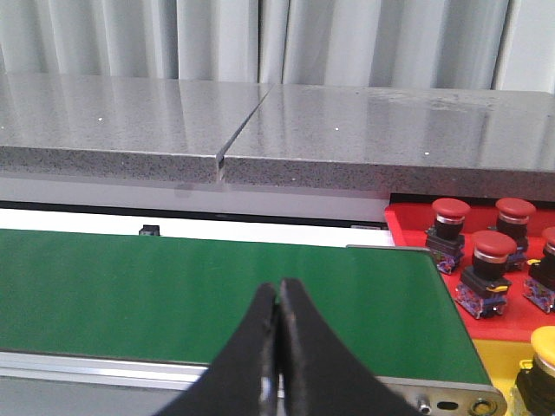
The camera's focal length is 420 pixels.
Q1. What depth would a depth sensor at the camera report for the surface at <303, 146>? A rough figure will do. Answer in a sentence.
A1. From where the picture was taken, the surface at <303, 146> is about 57 cm away.

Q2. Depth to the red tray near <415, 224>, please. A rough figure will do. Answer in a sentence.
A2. Along the camera's viewing axis, the red tray near <415, 224> is 54 cm out.

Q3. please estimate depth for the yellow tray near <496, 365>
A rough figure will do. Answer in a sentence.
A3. From the lens, the yellow tray near <496, 365> is about 33 cm away.

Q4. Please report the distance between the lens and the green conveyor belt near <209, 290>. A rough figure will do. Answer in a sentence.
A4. Along the camera's viewing axis, the green conveyor belt near <209, 290> is 32 cm out.

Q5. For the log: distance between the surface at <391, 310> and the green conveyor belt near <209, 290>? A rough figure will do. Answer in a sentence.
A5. Taking depth into account, the surface at <391, 310> and the green conveyor belt near <209, 290> are 13 cm apart.

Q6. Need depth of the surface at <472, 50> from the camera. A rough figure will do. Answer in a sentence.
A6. In camera coordinates, the surface at <472, 50> has a depth of 105 cm.

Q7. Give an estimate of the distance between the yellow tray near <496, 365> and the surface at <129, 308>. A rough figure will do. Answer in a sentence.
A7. The estimated distance from the surface at <129, 308> to the yellow tray near <496, 365> is 28 cm.

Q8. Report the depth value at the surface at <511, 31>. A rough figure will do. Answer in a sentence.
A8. The distance between the lens and the surface at <511, 31> is 100 cm.

